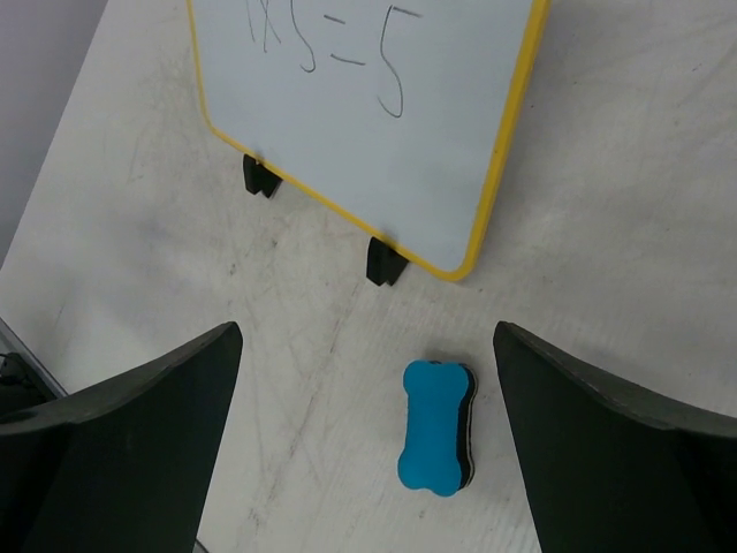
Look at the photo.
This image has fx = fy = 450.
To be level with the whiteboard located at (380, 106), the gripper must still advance 6 inches.
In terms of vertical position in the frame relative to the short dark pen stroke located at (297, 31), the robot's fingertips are further down.
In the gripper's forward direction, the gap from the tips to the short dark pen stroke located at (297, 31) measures 8 inches.
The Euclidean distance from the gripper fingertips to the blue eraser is 5 inches.
